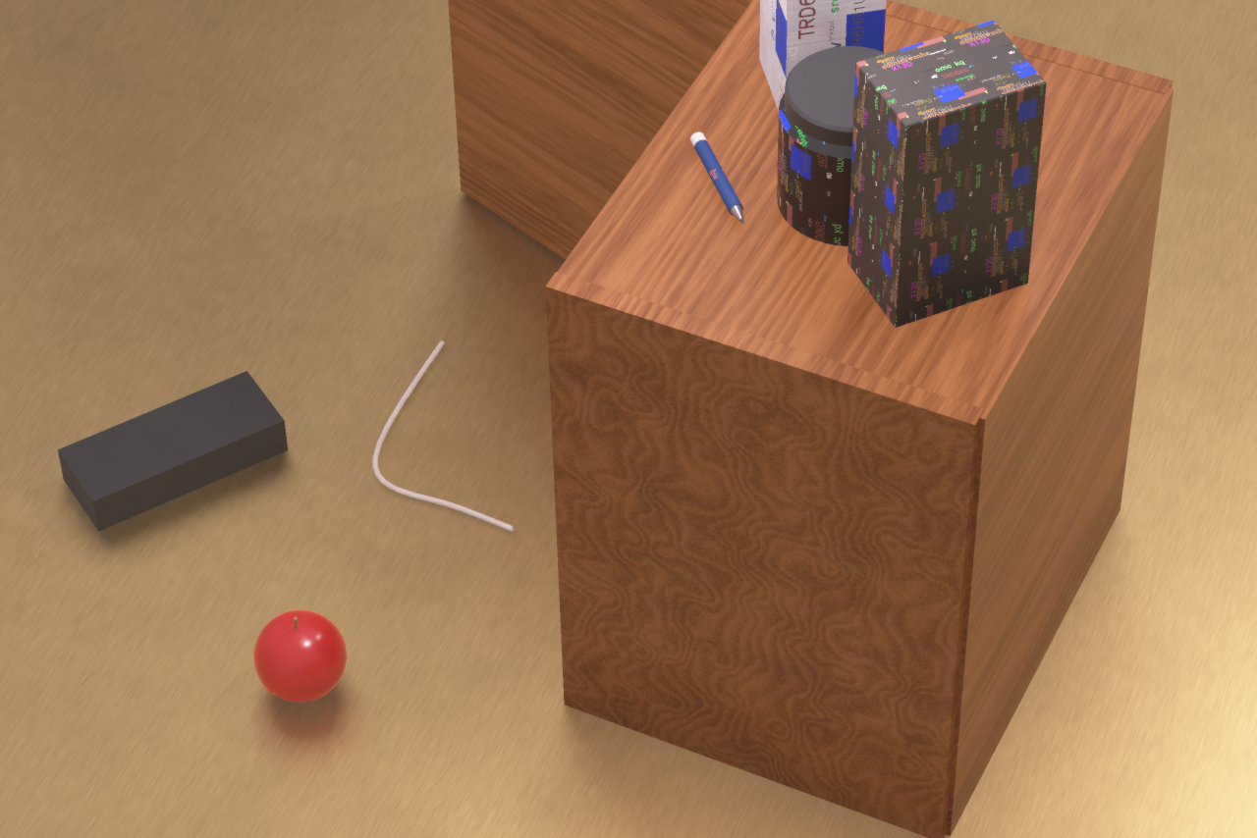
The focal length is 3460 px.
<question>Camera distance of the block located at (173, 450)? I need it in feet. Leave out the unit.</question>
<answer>8</answer>
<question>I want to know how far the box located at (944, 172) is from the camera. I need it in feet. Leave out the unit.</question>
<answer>7</answer>
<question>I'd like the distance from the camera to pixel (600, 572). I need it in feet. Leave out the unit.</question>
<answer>8</answer>
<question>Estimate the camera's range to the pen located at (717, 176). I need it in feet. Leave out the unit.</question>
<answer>7</answer>
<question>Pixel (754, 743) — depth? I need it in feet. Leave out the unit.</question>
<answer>8</answer>
